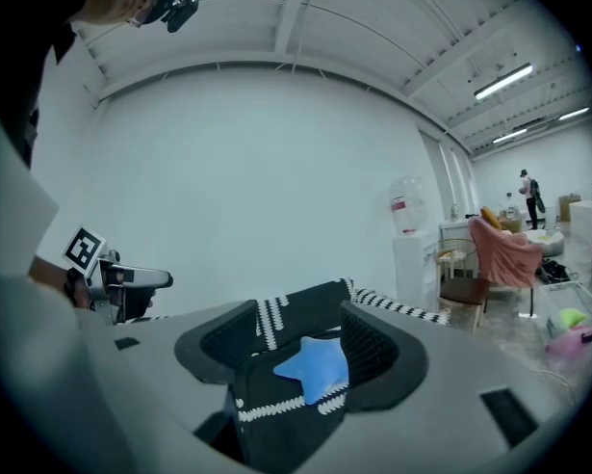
### Tell me how far into the scene the spot at 347,299 sits, measured from the camera. A rough figure will do.
approximately 86 cm

### Distance of the spot at 387,223 from the lens? A rough figure will do.
approximately 111 cm

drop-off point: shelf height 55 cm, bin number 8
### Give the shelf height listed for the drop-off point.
The shelf height listed for the drop-off point is 55 cm.

### Work out how far the star located at 315,363 is from the camera's viewpoint. A rough figure will do.
approximately 42 cm

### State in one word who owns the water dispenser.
Unknown

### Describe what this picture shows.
A wide-angle view from a gripper shows its two dark jaws around a blue star-shaped object above black-and-white patterned fabric, in a white-walled room with a water dispenser, chairs and a person in the background.

### Ranking the spot at 268,206 and the spot at 378,290 by distance from the camera, which comes out farther?
the spot at 378,290

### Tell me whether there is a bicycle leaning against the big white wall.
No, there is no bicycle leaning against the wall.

